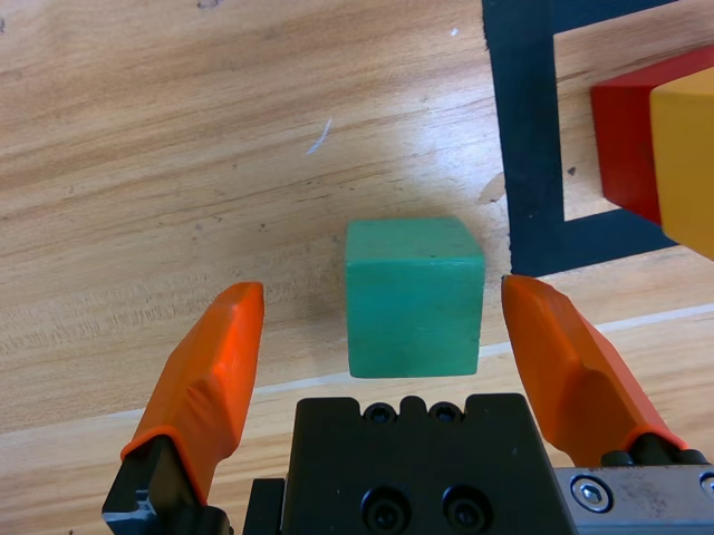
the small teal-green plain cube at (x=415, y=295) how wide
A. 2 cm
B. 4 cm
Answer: B.
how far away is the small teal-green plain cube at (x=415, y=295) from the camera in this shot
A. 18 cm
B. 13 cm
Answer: B.
